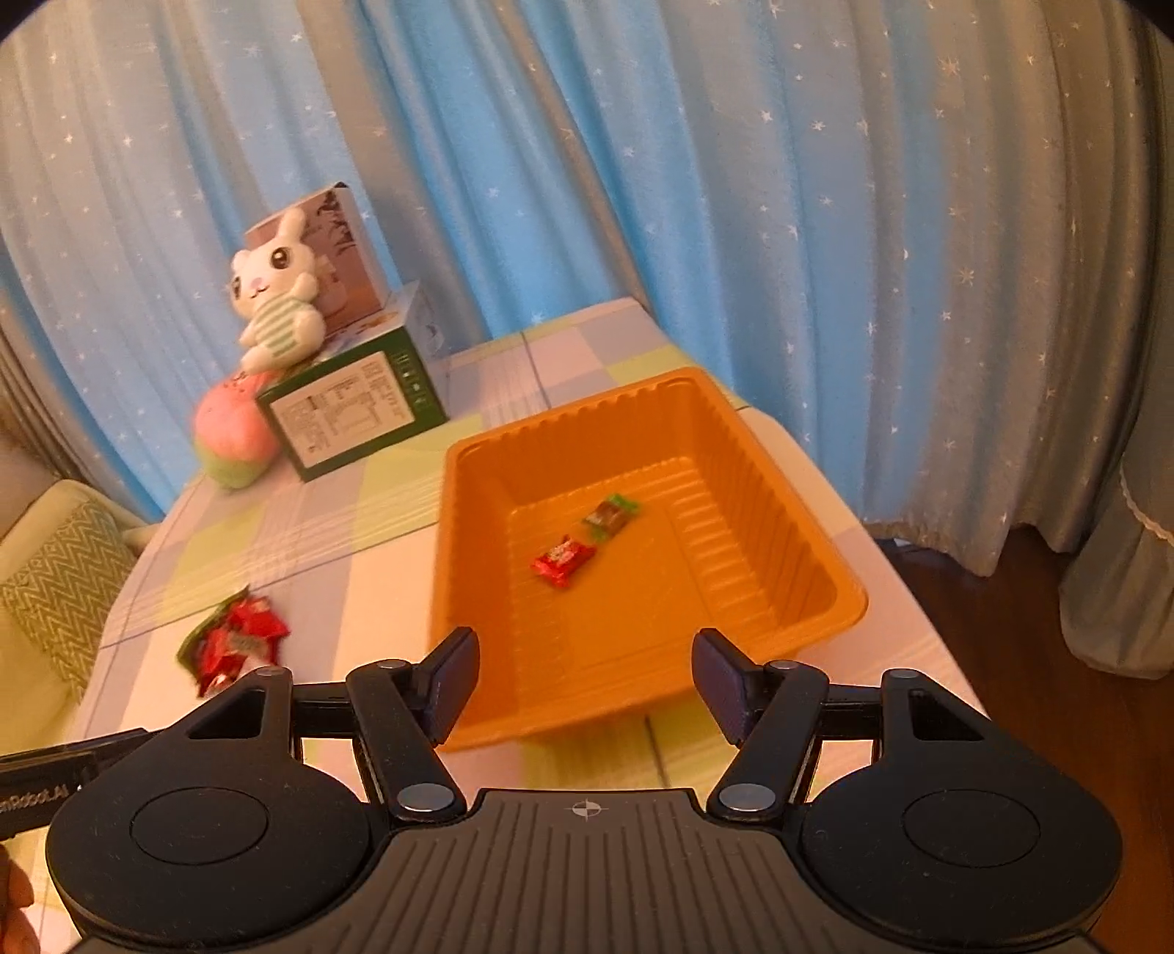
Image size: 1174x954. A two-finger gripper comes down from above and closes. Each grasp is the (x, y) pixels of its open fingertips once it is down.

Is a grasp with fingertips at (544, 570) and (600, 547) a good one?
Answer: No

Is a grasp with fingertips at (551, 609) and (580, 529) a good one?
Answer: No

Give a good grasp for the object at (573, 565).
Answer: [[540, 547], [587, 583]]

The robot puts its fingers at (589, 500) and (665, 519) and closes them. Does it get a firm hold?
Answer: Yes

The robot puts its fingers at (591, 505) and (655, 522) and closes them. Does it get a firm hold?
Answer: Yes

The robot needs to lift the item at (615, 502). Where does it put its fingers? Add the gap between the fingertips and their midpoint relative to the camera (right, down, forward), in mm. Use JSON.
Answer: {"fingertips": [[591, 505], [636, 534]], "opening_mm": 54, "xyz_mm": [22, 8, 415]}

